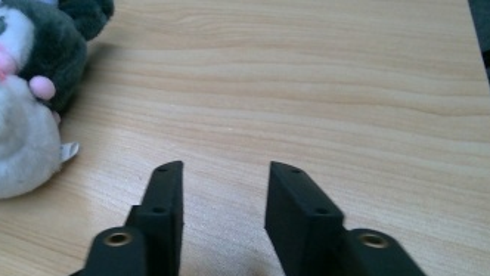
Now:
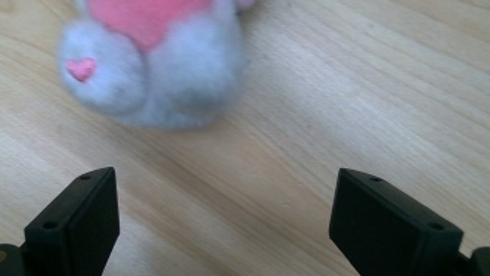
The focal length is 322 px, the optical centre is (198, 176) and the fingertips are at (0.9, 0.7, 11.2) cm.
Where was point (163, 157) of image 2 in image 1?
[8, 236]
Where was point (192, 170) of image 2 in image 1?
[37, 241]
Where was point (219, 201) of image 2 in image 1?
[64, 262]
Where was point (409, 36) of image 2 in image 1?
[203, 105]
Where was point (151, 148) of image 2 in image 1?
out of view
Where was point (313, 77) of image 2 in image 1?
[138, 146]
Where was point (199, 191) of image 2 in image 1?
[44, 258]
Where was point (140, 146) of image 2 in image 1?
out of view
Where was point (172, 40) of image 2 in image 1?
out of view
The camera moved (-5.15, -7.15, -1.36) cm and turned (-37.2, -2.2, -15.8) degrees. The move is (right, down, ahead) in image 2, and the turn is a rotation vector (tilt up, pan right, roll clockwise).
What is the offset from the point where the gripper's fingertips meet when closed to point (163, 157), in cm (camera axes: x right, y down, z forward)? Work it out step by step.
Match in image 1: (8, 236)
Lens distortion: small
Corrected for the turn = (8, 236) rotated by (37.2, 2.2, 15.8) degrees = (18, -46)
Disparity in y = -46 - 157 = -203 px
Pixels from centre = -46 - 176 = -222 px
Depth = (focal length × move down - pixels from centre × move ahead) / disparity = (322 × (-7.15) - (-222) × (-1.36)) / (-203) = (-2302.3 - 301.92) / (-203) = -2604.22 / (-203) = 12.8 cm
Right of the camera = (x - centre x) × depth / focal length = (163 - 198) × 12.8 / 322 = -1.4 cm
Down from the camera = (y - centre y) × depth / focal length = (157 - 176) × 12.8 / 322 = -0.8 cm
From the fingertips = (right, down, depth) - fingertips = (-1.4, -0.8, 12.8) - (0.9, 0.7, 11.2) = (-2.3, -1.5, 1.6) cm
If I closed now, would that point be between the fingertips? no
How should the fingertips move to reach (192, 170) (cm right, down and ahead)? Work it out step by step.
Match in image 1: (37, 241)
Lens distortion: small
Corrected for the turn = (37, 241) rotated by (37.2, 2.2, 15.8) degrees = (51, -30)
Disparity in y = -30 - 170 = -200 px
Pixels from centre = -30 - 176 = -206 px
Depth = (focal length × move down - pixels from centre × move ahead) / disparity = (322 × (-7.15) - (-206) × (-1.36)) / (-200) = (-2302.3 - 280.16) / (-200) = -2582.46 / (-200) = 12.9 cm
Right of the camera = (x - centre x) × depth / focal length = (192 - 198) × 12.9 / 322 = -0.2 cm
Down from the camera = (y - centre y) × depth / focal length = (170 - 176) × 12.9 / 322 = -0.2 cm
From the fingertips = (right, down, depth) - fingertips = (-0.2, -0.2, 12.9) - (0.9, 0.7, 11.2) = (-1.1, -0.9, 1.7) cm
If I closed now, would that point be between the fingertips? no
